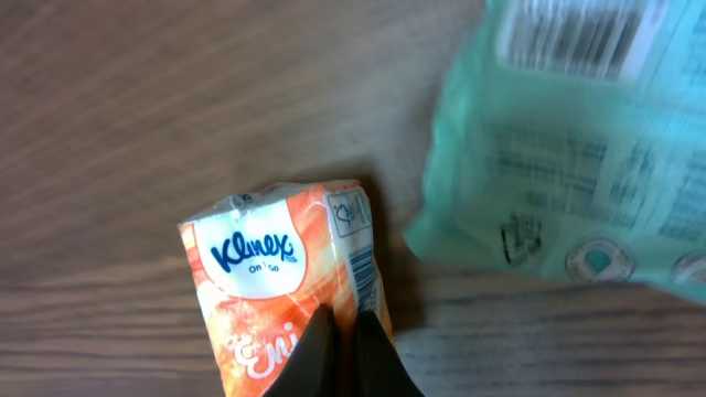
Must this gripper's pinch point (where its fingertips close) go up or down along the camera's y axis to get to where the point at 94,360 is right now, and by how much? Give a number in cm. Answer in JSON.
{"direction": "down", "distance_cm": 4.3}

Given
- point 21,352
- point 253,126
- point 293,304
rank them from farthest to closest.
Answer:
point 21,352
point 253,126
point 293,304

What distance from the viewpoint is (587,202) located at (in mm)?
78

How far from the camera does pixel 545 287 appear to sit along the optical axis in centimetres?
10.7

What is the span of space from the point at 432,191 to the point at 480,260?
0.023 meters

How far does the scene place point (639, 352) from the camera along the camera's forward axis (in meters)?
0.104

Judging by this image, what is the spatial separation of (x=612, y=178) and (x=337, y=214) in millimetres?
62

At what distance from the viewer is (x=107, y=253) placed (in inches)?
5.95

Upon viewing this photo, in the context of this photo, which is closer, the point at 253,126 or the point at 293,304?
the point at 293,304

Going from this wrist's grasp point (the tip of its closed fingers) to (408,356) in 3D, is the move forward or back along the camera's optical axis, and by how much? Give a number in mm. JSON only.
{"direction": "forward", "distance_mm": 30}

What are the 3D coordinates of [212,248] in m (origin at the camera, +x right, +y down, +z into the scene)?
(-0.040, 0.015, 0.103)

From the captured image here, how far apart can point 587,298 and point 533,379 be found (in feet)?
0.107

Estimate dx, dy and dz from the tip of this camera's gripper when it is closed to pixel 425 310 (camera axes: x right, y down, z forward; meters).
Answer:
(0.025, 0.003, 0.024)

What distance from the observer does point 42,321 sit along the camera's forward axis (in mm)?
173

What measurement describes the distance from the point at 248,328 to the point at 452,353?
0.222 feet

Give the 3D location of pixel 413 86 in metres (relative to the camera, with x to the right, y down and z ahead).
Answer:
(0.018, -0.032, 0.103)

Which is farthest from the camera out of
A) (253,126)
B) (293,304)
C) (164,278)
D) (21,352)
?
(21,352)

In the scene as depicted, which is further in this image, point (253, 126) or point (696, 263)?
point (253, 126)

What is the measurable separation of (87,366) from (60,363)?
0.060ft

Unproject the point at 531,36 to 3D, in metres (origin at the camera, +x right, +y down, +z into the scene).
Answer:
(0.040, -0.035, 0.078)

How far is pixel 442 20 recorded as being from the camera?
9.7 cm

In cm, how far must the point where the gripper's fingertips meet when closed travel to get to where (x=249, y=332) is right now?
3.0

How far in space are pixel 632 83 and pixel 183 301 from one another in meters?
0.161

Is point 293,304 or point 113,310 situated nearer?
point 293,304

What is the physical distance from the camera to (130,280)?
151 millimetres

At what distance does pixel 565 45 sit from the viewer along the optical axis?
7.6cm

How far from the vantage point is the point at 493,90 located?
8.4 centimetres
